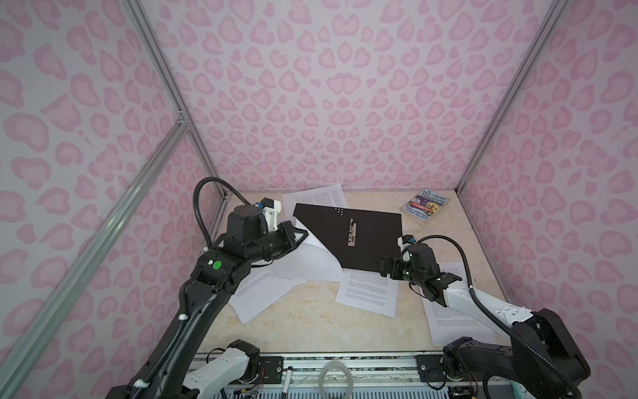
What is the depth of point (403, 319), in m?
0.849
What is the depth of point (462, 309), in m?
0.580
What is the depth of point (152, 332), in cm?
79.6
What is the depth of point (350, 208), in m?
1.168
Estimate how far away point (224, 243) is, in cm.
49.5
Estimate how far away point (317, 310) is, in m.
0.868
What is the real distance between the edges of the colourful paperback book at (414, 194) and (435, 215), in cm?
14.8
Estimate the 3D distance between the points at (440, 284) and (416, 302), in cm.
28.0
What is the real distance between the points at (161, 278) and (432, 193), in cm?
117.0
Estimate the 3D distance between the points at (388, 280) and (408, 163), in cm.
54.9
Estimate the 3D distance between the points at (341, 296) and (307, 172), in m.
0.591
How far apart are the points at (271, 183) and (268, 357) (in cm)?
75.7
